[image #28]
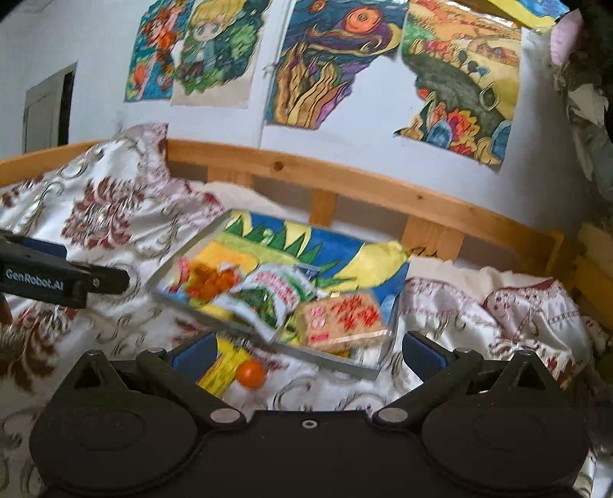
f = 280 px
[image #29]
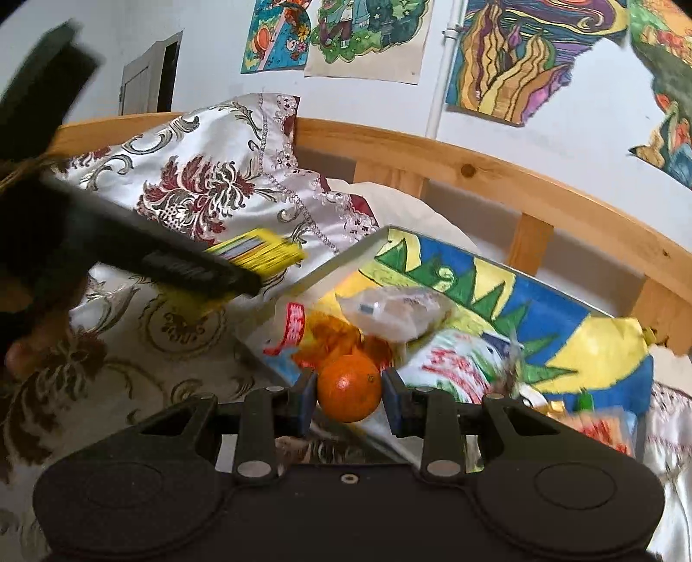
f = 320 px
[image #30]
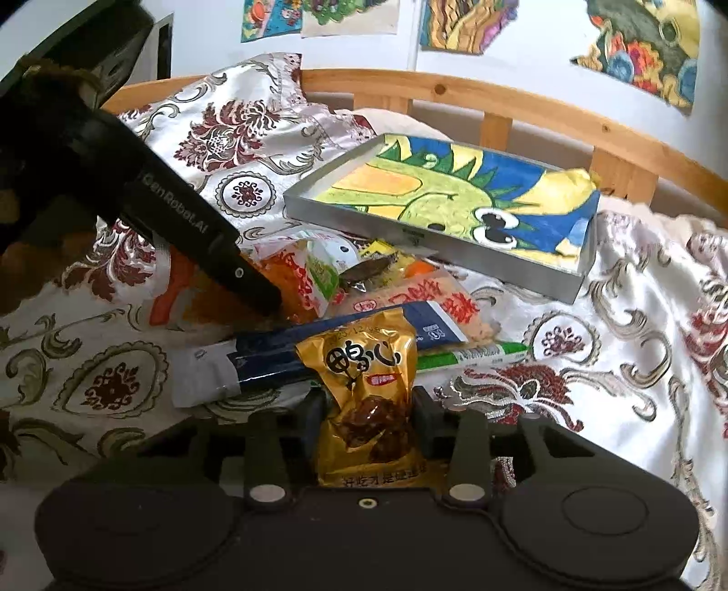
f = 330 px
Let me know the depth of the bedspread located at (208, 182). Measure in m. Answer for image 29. roughly 0.361 metres
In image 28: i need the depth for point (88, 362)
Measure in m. roughly 0.067 metres
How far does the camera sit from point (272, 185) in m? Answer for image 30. roughly 0.415 metres
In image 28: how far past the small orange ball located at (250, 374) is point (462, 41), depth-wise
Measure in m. roughly 0.104 metres
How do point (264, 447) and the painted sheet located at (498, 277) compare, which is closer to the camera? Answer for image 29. point (264, 447)
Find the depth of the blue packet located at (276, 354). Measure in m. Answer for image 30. roughly 0.181 metres
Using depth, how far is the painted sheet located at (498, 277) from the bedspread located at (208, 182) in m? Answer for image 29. roughly 0.370 metres
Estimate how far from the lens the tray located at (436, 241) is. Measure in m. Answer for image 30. roughly 0.315 metres
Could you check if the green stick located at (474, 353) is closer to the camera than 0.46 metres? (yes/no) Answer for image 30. yes
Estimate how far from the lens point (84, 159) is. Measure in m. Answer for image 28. roughly 0.416 metres
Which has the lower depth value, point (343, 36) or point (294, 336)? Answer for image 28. point (294, 336)
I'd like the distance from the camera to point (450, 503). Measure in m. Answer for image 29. roughly 0.046 metres
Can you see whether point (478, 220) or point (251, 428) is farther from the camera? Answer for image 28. point (478, 220)
